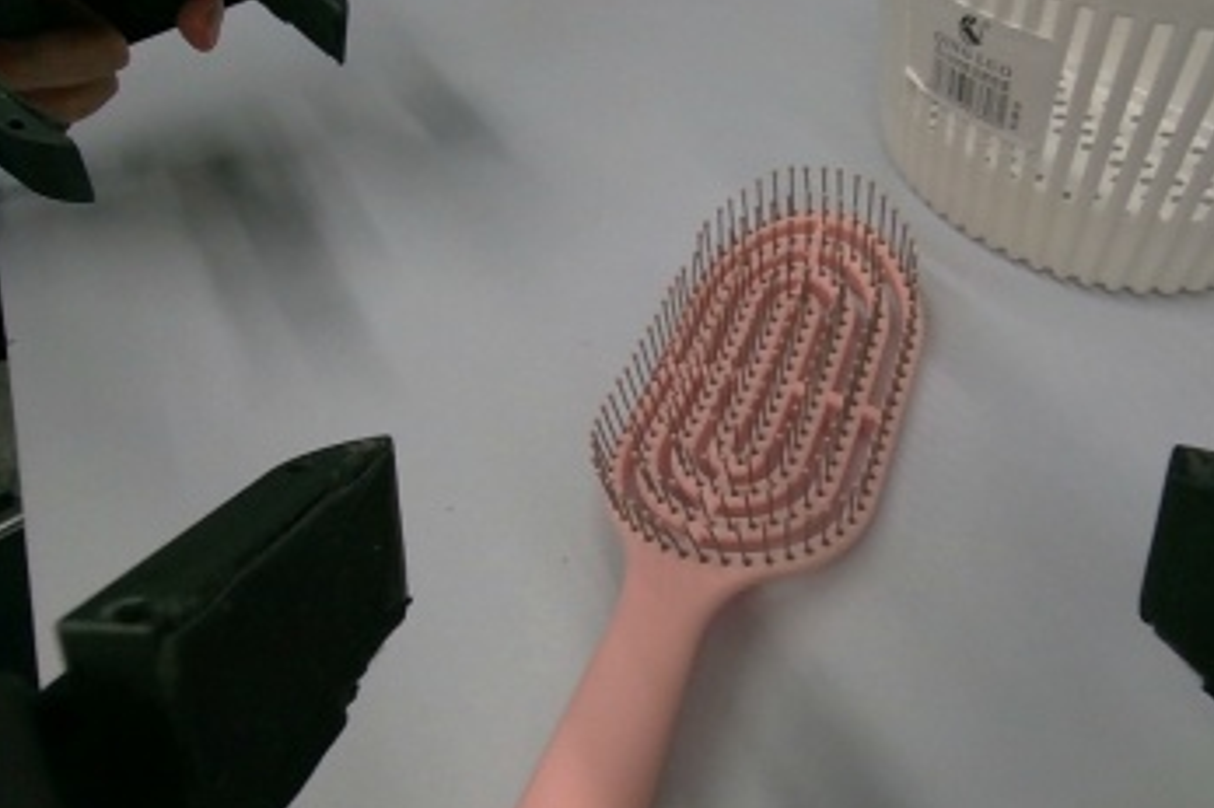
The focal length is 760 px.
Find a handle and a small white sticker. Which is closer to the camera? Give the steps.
Handle: at (596, 778), depth ≈ 14.4 cm
Small white sticker: at (981, 64), depth ≈ 19.1 cm
Depths: 14.4 < 19.1
Answer: handle
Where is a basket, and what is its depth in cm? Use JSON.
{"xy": [1145, 134], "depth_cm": 17.7}
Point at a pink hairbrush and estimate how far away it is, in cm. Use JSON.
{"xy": [743, 431], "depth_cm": 19.9}
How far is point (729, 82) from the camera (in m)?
0.317
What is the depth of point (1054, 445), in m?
0.197
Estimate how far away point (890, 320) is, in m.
0.221
